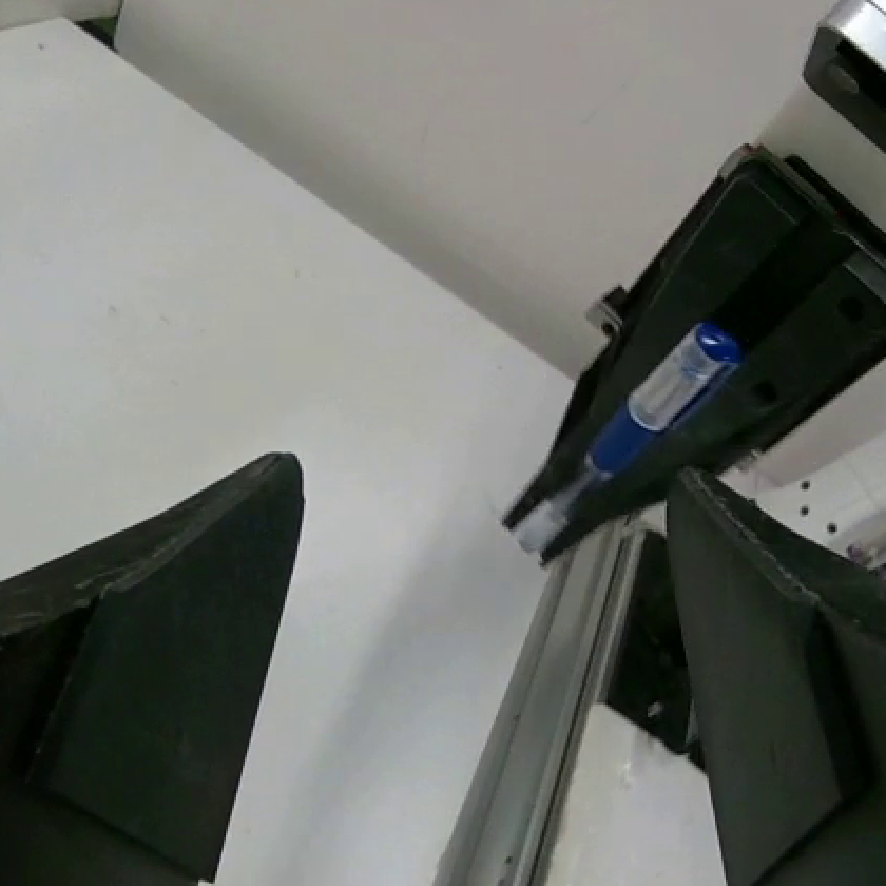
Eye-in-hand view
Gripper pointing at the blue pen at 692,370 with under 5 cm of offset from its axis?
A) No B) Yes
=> A
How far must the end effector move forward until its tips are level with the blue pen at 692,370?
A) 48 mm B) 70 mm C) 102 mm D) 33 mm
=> B
